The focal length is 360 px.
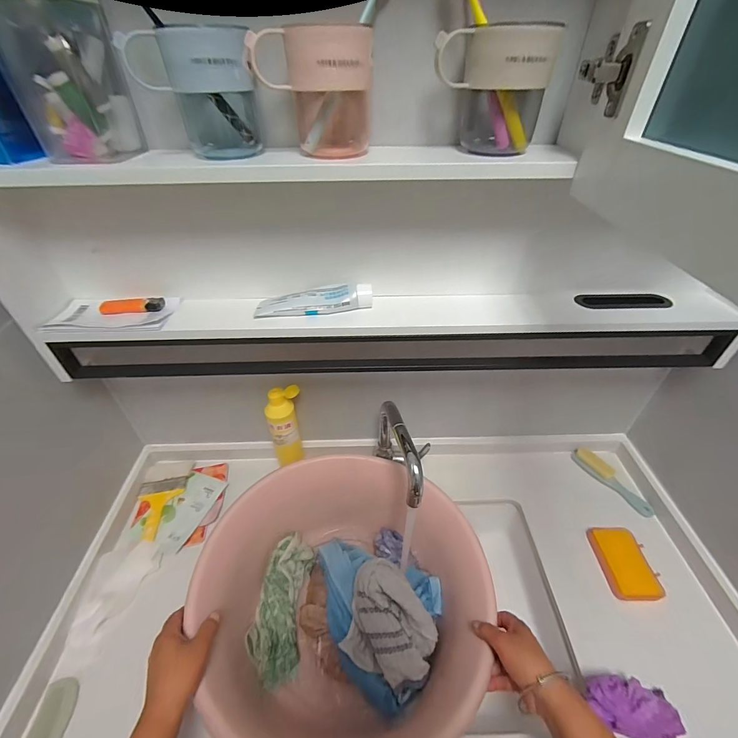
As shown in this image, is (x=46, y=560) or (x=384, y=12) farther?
(x=46, y=560)

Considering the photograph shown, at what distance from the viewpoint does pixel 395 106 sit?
42.3cm

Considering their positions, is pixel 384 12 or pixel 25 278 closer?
pixel 384 12

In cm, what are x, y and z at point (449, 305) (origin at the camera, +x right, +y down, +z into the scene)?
(12.0, -9.5, 54.0)

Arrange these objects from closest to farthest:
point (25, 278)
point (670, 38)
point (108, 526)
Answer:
point (670, 38)
point (25, 278)
point (108, 526)

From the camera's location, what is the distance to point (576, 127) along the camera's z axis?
42.1 cm

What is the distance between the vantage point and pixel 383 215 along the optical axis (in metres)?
0.62

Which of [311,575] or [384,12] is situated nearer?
[384,12]

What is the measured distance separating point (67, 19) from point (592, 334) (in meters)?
0.64

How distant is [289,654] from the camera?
57.9cm

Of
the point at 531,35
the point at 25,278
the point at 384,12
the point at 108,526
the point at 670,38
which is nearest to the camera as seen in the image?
the point at 670,38

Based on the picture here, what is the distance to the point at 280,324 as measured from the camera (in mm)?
497

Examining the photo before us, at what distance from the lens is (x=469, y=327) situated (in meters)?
0.51

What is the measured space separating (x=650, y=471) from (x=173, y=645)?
845mm

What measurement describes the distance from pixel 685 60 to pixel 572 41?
16.9 cm

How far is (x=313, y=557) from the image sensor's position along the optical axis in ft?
2.27

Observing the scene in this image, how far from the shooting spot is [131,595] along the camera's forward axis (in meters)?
0.60

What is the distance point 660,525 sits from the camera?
0.68 metres

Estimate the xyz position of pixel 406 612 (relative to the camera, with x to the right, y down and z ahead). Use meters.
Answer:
(0.057, 0.370, 0.549)

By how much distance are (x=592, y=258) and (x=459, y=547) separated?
0.49 m

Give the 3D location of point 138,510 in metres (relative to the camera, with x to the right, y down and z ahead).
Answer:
(-0.456, 0.280, 0.713)

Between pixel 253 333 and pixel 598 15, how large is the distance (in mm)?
518

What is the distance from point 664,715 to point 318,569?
525 millimetres
